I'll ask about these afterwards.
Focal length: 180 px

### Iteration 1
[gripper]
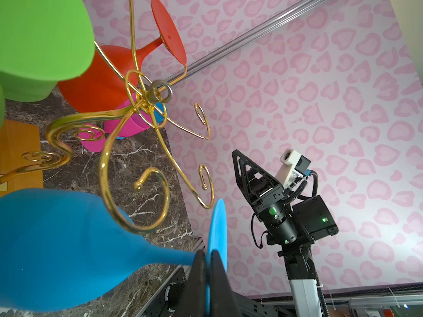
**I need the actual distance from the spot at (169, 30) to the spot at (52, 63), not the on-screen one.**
The 3D distance between the spot at (169, 30) and the spot at (52, 63) comes to 0.199m.

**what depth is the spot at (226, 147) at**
The depth of the spot at (226, 147) is 0.828m.


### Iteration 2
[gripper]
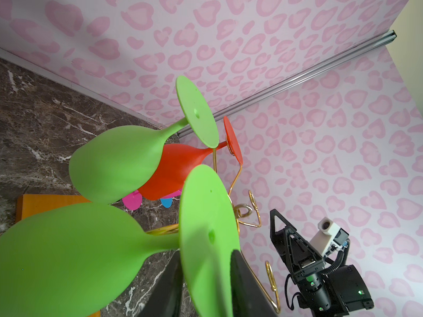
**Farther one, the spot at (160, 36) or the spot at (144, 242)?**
Of the spot at (160, 36) and the spot at (144, 242), the more distant from the viewpoint is the spot at (160, 36).


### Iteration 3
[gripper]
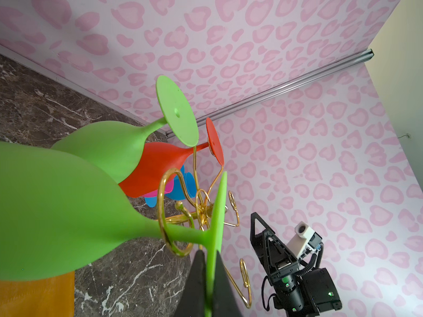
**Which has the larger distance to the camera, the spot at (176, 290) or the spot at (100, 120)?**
From the camera's viewpoint, the farther of the spot at (176, 290) and the spot at (100, 120) is the spot at (176, 290).

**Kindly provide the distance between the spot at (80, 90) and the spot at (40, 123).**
The spot at (40, 123) lies at a distance from the spot at (80, 90) of about 0.172m.

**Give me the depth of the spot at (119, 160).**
The scene depth at the spot at (119, 160) is 0.205m.

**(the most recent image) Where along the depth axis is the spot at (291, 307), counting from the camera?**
Measured from the camera, the spot at (291, 307) is 0.406m away.


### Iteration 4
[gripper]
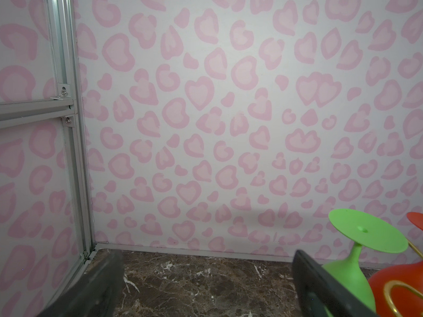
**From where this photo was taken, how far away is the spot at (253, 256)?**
The distance from the camera to the spot at (253, 256) is 0.589m.


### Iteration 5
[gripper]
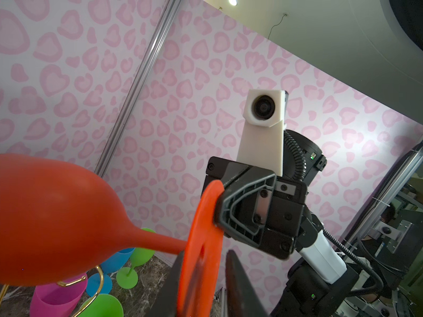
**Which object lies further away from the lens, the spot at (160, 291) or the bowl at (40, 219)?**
Of the pair the spot at (160, 291) and the bowl at (40, 219), the one farther out is the bowl at (40, 219).

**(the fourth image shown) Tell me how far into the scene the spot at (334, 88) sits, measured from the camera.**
Measured from the camera, the spot at (334, 88) is 0.472m away.

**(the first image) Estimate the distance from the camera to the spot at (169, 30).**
The z-distance from the camera to the spot at (169, 30) is 0.233m.

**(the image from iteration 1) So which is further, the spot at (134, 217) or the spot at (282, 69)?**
For the spot at (134, 217) versus the spot at (282, 69), the deeper object is the spot at (282, 69).

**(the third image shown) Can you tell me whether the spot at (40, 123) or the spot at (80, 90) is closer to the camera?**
Measured from the camera, the closer of the spot at (40, 123) and the spot at (80, 90) is the spot at (40, 123).

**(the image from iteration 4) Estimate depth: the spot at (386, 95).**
The z-distance from the camera to the spot at (386, 95) is 0.486m.

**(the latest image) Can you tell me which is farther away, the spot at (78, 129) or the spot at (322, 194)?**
Checking the spot at (78, 129) against the spot at (322, 194), the farther from the camera turns out to be the spot at (322, 194).

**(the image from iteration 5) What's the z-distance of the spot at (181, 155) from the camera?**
The distance between the lens and the spot at (181, 155) is 0.771m.

